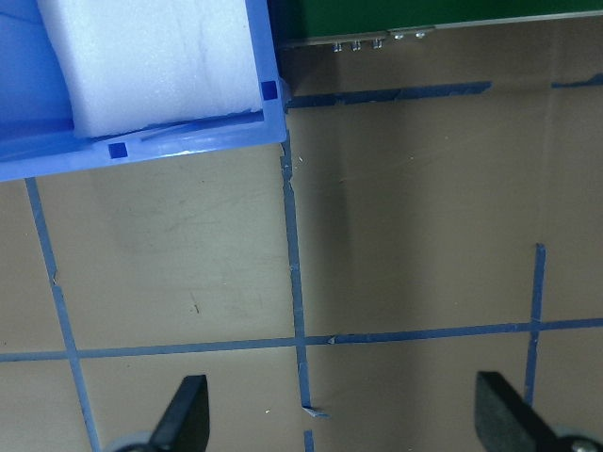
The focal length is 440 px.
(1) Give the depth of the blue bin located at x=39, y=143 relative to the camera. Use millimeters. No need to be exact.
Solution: 323
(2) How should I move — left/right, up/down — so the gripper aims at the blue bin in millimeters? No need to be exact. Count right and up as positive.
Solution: (-210, 101)
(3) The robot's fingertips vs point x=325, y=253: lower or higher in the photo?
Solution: lower
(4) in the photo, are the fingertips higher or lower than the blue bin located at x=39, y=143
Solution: lower
